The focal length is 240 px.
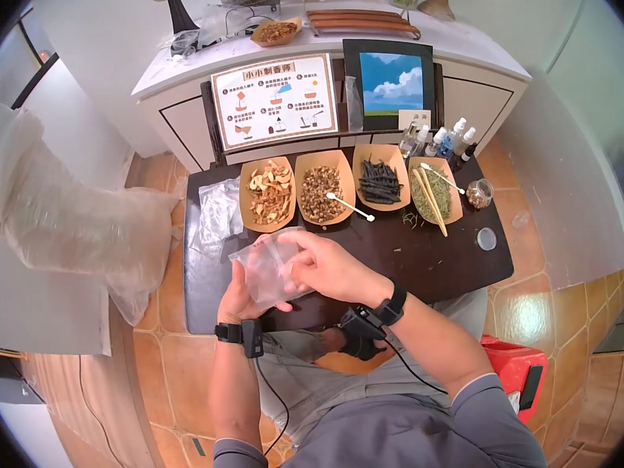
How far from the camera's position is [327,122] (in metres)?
0.546

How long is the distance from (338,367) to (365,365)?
0.406 feet

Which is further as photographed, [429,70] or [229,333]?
[429,70]

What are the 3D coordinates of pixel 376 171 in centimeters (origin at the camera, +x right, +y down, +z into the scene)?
(14.5, -14.1, 51.4)

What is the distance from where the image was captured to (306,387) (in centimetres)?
47.2

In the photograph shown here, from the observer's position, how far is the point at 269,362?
0.489 meters

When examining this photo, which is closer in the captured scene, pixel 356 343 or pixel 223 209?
pixel 223 209

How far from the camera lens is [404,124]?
537 millimetres

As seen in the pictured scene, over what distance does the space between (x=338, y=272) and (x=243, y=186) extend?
31.7 centimetres

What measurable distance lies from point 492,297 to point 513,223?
1.518 ft

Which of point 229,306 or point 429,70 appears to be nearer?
point 229,306

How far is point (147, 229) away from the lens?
90.5cm

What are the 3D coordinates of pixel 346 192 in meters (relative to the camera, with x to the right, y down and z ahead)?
(0.073, -0.087, 0.498)

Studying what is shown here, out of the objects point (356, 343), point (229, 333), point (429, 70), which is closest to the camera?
point (229, 333)

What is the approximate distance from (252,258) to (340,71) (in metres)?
0.470

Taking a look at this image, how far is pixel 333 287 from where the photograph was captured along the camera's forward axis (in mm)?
301

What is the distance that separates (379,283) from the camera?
11.61 inches

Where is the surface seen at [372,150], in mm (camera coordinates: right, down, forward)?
(142, -196, 526)

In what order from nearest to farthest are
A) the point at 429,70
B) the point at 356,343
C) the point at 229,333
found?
the point at 229,333
the point at 429,70
the point at 356,343

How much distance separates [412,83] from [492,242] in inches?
17.22

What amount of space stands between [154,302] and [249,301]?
3.343 ft

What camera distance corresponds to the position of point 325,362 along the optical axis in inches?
35.67

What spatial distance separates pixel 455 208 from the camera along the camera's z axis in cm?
46.3
